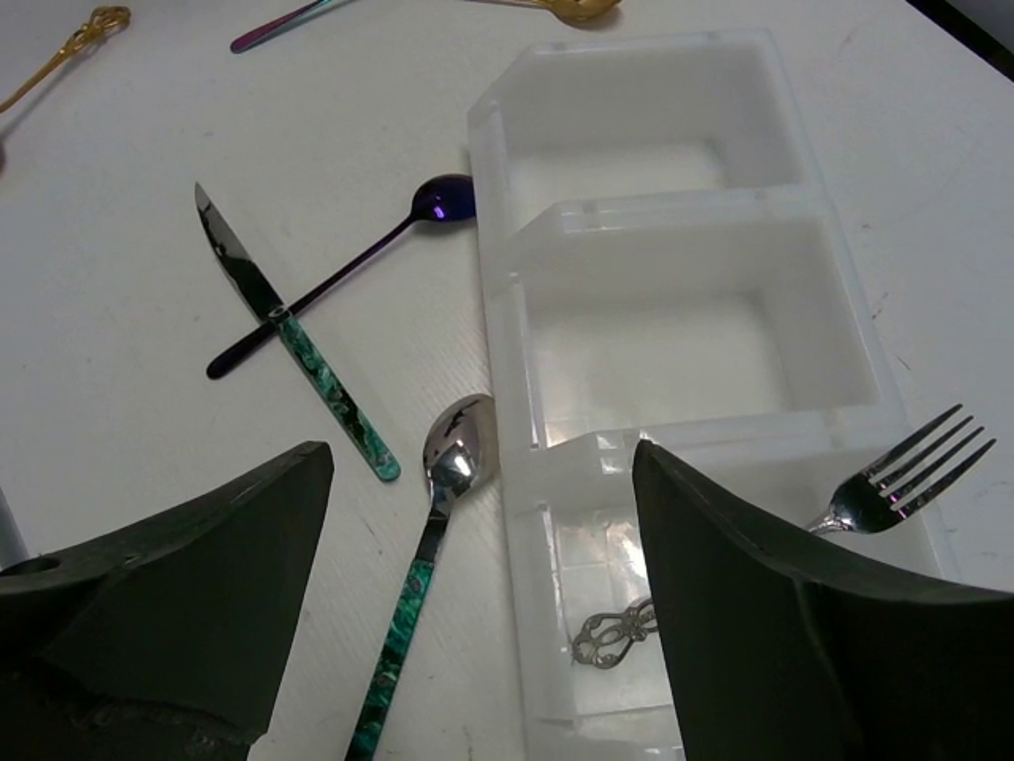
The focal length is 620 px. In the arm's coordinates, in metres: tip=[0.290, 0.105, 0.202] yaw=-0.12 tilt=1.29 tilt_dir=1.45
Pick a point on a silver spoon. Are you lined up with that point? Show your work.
Silver spoon: at (460, 452)
Where the gripper would land, going straight down: (490, 563)
Error right in the image ≈ -0.018 m
Error up in the image ≈ 0.057 m
Image right, in the arm's axes = (cos(yaw), sin(yaw)) = (cos(-0.12), sin(-0.12)) = (0.993, -0.120)
Image up, in the arm's axes = (-sin(yaw), cos(yaw)) = (0.120, 0.993)
Move = error right * image right + error up * image up = -0.018 * (0.993, -0.120) + 0.057 * (0.120, 0.993) = (-0.011, 0.059) m
New position = tip + move = (0.290, 0.105) + (-0.011, 0.059) = (0.279, 0.164) m
Distance to move = sqrt((-0.011)^2 + 0.059^2) = 0.060 m
Lined up (within 0.02 m)? 0.060 >= 0.02, so no
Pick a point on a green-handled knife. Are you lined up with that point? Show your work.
Green-handled knife: at (244, 273)
Where the gripper would land, going straight down: (490, 563)
Error right in the image ≈ -0.156 m
Error up in the image ≈ 0.172 m
Image right, in the arm's axes = (cos(yaw), sin(yaw)) = (cos(-0.12), sin(-0.12)) = (0.993, -0.120)
Image up, in the arm's axes = (-sin(yaw), cos(yaw)) = (0.120, 0.993)
Move = error right * image right + error up * image up = -0.156 * (0.993, -0.120) + 0.172 * (0.120, 0.993) = (-0.134, 0.190) m
New position = tip + move = (0.290, 0.105) + (-0.134, 0.190) = (0.156, 0.295) m
Distance to move = sqrt((-0.134)^2 + 0.190^2) = 0.232 m
Lined up (within 0.02 m)? 0.232 >= 0.02, so no
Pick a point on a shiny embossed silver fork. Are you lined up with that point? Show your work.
Shiny embossed silver fork: at (892, 487)
Where the gripper would land, going straight down: (490, 563)
Error right in the image ≈ 0.171 m
Error up in the image ≈ 0.022 m
Image right, in the arm's axes = (cos(yaw), sin(yaw)) = (cos(-0.12), sin(-0.12)) = (0.993, -0.120)
Image up, in the arm's axes = (-sin(yaw), cos(yaw)) = (0.120, 0.993)
Move = error right * image right + error up * image up = 0.171 * (0.993, -0.120) + 0.022 * (0.120, 0.993) = (0.172, 0.001) m
New position = tip + move = (0.290, 0.105) + (0.172, 0.001) = (0.462, 0.106) m
Distance to move = sqrt(0.172^2 + 0.001^2) = 0.172 m
Lined up (within 0.02 m)? 0.172 >= 0.02, so no
